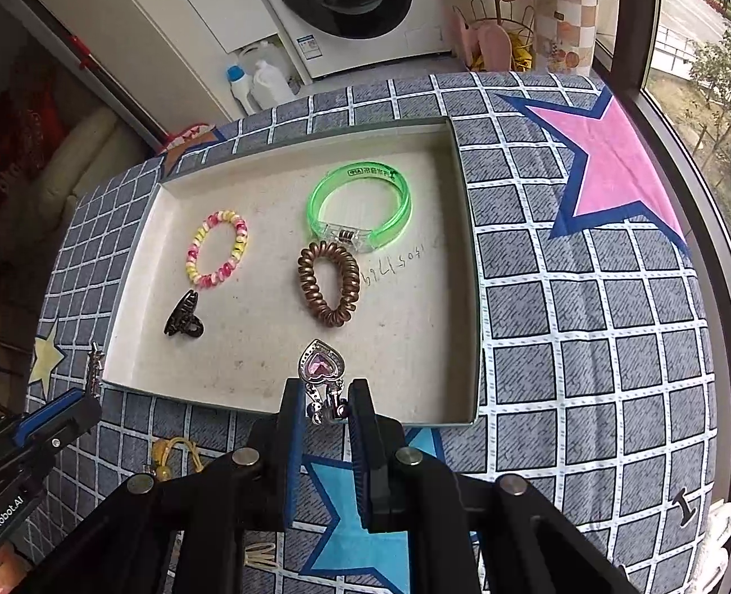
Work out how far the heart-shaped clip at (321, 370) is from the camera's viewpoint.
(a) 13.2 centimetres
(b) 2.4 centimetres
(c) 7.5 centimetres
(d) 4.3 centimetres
(a) 13.2 centimetres

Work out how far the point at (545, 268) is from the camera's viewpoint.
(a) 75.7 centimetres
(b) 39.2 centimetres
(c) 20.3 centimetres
(c) 20.3 centimetres

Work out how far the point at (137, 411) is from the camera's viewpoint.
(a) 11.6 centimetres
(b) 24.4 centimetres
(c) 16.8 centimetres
(b) 24.4 centimetres

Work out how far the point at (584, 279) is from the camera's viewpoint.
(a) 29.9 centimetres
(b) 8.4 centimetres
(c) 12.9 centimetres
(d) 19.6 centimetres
(d) 19.6 centimetres

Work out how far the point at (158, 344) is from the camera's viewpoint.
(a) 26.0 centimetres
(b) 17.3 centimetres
(a) 26.0 centimetres

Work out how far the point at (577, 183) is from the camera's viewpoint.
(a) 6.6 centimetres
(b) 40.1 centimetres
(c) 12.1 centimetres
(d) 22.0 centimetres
(d) 22.0 centimetres

